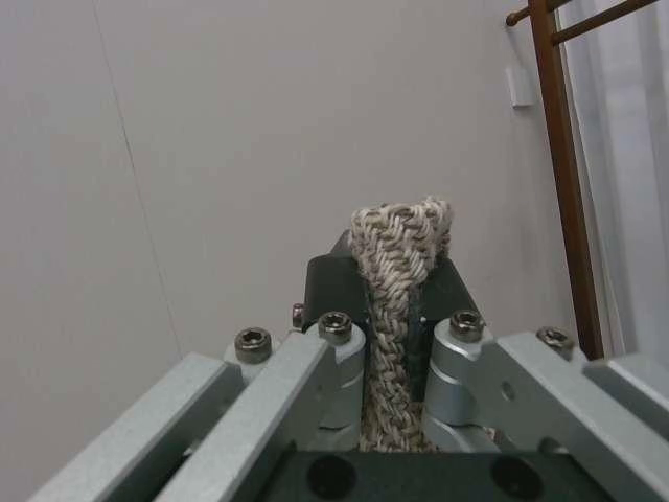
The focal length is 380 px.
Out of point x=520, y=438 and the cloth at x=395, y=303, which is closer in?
Point x=520, y=438.
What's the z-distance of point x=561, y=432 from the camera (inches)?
~3.3 inches.
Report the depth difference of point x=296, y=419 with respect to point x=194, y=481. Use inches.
~0.9 inches.
